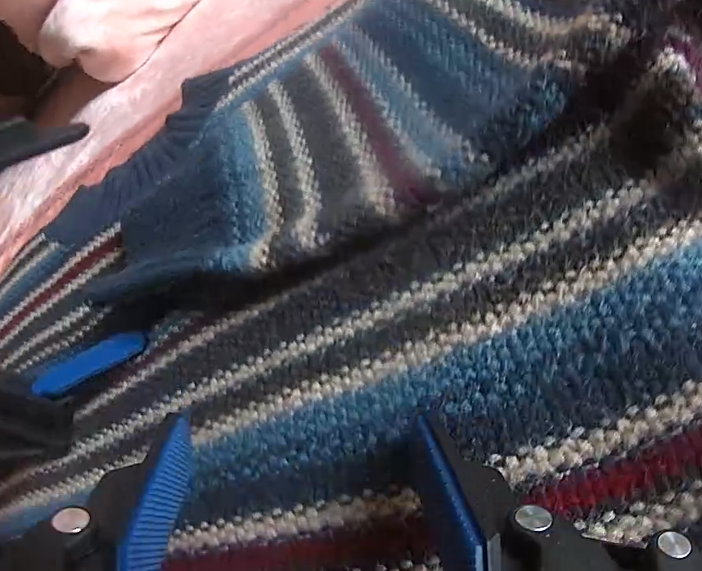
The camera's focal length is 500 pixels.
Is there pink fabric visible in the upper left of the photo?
Yes, there is.
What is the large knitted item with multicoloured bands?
A striped sweater.
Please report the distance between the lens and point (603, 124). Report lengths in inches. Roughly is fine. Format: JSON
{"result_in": 5}
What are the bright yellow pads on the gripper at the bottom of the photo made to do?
The gripper pads at the bottom of the photo are blue, not yellow.
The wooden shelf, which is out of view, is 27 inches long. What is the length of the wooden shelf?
27 inches.
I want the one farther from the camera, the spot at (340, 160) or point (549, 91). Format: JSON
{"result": "spot at (340, 160)"}
